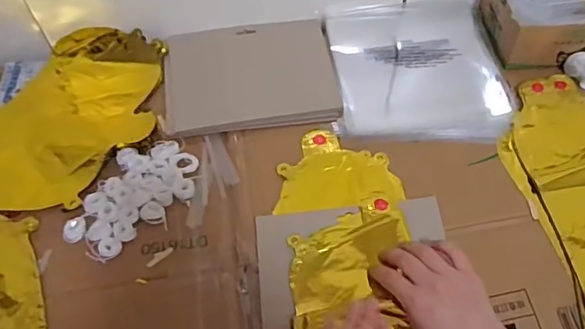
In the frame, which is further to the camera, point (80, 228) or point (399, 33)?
point (399, 33)

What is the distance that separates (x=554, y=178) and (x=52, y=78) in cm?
61.2

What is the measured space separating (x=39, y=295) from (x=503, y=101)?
1.775ft

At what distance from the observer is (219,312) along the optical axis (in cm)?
51.4

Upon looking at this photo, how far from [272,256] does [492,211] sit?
0.239 meters

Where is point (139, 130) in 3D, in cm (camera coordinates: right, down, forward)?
(-16.7, -3.8, 62.6)

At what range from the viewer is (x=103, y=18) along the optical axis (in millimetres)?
696

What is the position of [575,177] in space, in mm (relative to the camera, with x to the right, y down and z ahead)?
(322, 14, 566)

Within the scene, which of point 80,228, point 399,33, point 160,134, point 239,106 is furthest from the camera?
point 399,33

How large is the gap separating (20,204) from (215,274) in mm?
213

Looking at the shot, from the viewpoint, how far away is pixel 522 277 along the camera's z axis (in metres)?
0.511

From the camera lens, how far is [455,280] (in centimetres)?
46.6

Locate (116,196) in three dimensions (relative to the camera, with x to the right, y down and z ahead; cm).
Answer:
(-17.8, 3.4, 58.3)

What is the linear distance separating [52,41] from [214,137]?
0.828ft

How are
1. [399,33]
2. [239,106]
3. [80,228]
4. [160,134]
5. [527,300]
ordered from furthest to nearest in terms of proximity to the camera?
[399,33] > [239,106] > [160,134] > [80,228] > [527,300]

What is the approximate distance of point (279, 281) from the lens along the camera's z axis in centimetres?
52.3

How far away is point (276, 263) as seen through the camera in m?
0.533

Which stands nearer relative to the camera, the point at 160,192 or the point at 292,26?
the point at 160,192

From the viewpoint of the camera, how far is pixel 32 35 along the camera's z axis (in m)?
0.702

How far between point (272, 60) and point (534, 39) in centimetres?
33.8

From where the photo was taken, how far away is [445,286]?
1.508 ft

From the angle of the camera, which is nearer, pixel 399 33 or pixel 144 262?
pixel 144 262

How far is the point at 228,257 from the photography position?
1.781 feet
